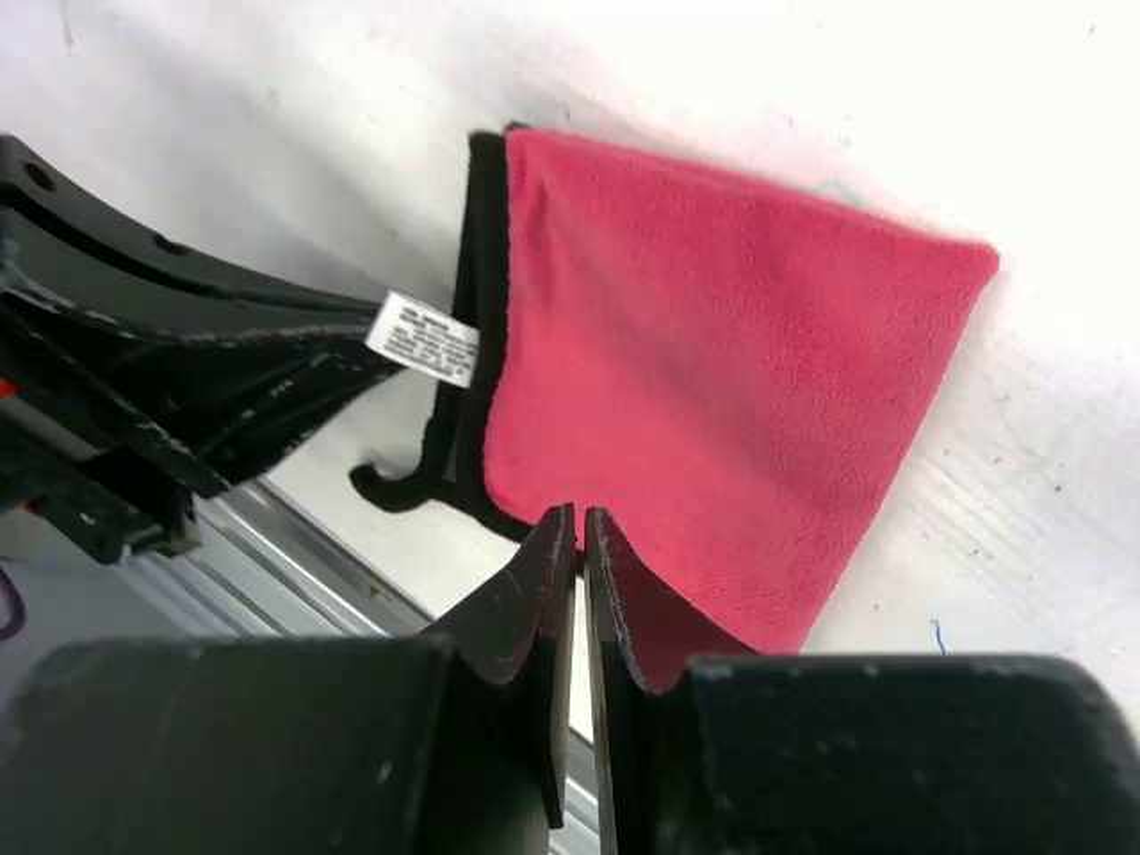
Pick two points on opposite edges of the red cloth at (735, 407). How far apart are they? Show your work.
Real span: about 12.7 cm
Edges: (509, 342), (902, 456)
Span in pixels = sqrt((902 - 509)^2 + (456 - 342)^2) = 409 px
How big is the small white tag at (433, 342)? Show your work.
Real span: about 3.4 cm
Edges: (376, 318), (475, 360)
Span in pixels = sqrt((475 - 376)^2 + (360 - 318)^2) = 108 px
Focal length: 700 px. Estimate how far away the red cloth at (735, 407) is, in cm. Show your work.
Distance from the camera = focal length * real span / span in pixels = 700 * 12.7 / 409 = 21.7 cm
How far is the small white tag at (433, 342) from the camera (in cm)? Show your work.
Distance from the camera = focal length * real span / span in pixels = 700 * 3.4 / 108 = 22.0 cm
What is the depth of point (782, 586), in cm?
23.6
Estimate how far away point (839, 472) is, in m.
0.213
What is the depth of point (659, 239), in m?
0.198
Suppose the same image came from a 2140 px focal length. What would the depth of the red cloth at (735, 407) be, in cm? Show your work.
Distance from the camera = focal length * real span / span in pixels = 2140 * 12.7 / 409 = 66.4 cm
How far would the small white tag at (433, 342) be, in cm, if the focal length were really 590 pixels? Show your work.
Distance from the camera = focal length * real span / span in pixels = 590 * 3.4 / 108 = 18.6 cm
